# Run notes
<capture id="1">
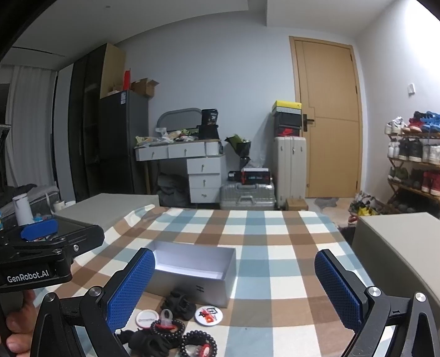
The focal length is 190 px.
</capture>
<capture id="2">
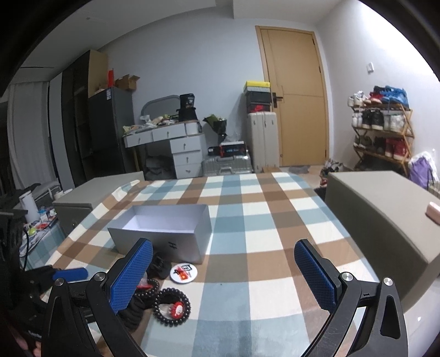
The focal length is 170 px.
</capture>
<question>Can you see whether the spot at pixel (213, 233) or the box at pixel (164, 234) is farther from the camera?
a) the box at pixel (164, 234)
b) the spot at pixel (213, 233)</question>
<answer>b</answer>
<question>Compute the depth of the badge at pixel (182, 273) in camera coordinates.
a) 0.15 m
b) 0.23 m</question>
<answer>b</answer>
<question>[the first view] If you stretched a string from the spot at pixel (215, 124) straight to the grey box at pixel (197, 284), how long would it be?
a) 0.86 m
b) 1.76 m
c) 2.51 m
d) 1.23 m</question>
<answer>b</answer>
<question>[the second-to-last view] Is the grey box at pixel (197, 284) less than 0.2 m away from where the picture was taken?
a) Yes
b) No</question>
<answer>b</answer>
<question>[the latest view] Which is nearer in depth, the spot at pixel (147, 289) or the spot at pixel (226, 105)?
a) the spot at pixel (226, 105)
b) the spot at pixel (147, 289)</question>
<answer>b</answer>
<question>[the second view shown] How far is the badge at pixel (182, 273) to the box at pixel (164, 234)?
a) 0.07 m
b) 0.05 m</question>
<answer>a</answer>
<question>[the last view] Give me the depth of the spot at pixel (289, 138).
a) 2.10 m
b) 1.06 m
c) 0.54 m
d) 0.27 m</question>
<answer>a</answer>
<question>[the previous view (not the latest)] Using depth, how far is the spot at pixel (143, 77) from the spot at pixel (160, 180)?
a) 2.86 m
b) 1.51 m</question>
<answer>b</answer>
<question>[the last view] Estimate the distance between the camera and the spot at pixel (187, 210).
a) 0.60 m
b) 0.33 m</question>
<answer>b</answer>
